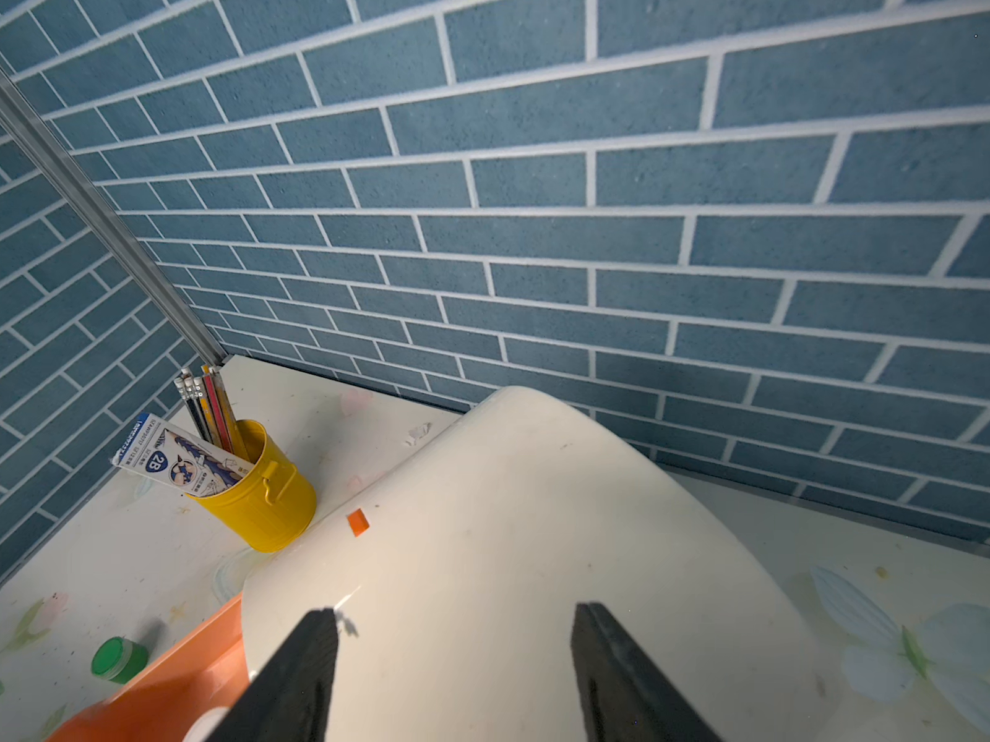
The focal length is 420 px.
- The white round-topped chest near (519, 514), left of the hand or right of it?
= right
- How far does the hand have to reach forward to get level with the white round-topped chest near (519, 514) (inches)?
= 2.6
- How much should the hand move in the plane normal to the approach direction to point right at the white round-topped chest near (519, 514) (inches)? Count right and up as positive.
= 1.1, -1.2
